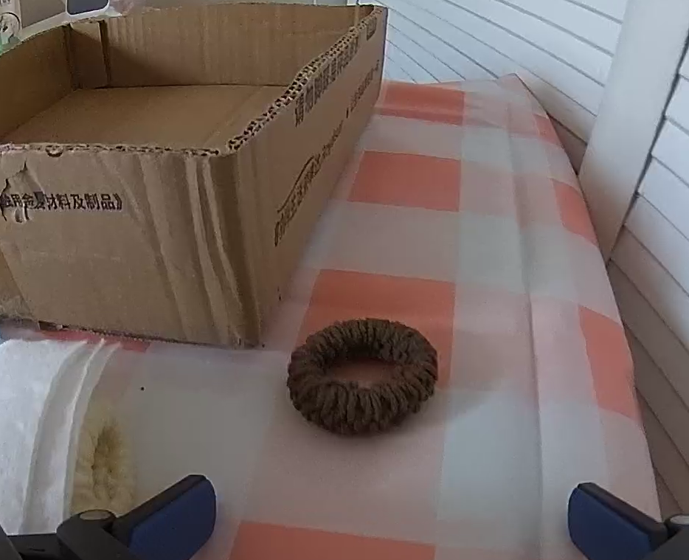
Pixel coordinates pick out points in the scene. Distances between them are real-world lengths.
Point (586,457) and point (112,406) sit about 16.1 centimeters from each other.
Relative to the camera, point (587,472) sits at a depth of 15.3 centimeters.
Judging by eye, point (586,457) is 15.8 centimeters from the camera.
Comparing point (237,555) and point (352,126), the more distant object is point (352,126).
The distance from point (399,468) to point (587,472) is 6.1 centimeters.
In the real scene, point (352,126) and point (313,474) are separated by 19.4 centimeters, point to point.
